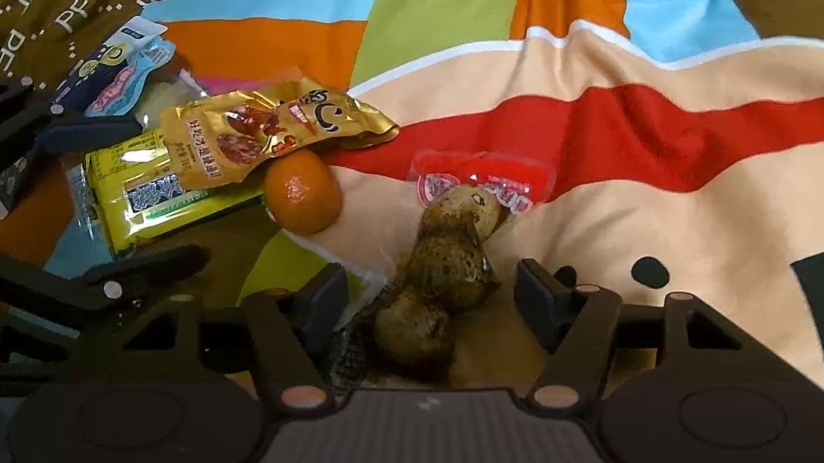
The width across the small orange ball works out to 3.1 centimeters.
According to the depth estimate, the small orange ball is 16.6 centimeters from the camera.
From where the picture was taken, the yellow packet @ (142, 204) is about 16.1 centimeters away.
